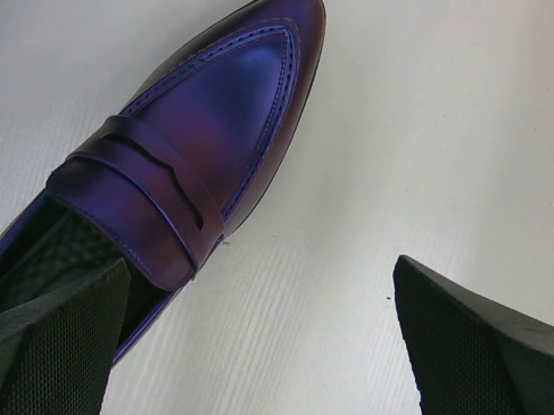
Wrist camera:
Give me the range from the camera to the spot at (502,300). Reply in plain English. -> Looking through the camera, the spot at (502,300) is about 14.4 inches away.
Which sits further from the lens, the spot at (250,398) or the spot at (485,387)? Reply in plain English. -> Of the spot at (485,387) and the spot at (250,398), the one farther from the camera is the spot at (250,398).
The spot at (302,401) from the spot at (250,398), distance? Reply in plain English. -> The 3D distance between the spot at (302,401) and the spot at (250,398) comes to 1.5 inches.
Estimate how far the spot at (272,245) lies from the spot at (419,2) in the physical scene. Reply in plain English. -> The segment joining the spot at (419,2) and the spot at (272,245) has a length of 8.1 inches.
